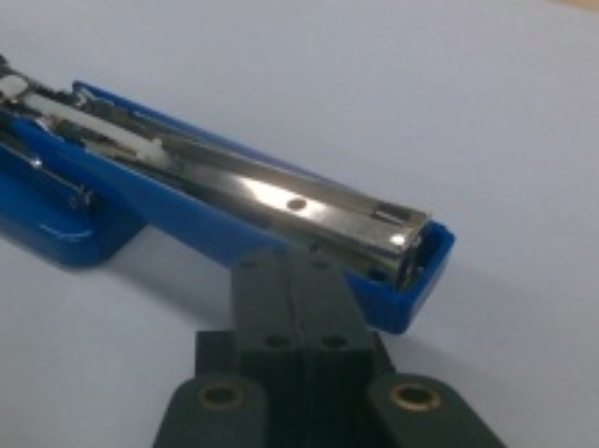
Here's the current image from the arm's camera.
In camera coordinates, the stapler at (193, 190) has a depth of 5.5 inches.
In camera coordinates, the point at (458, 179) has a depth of 7.7 inches.
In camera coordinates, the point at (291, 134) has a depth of 8.2 inches.
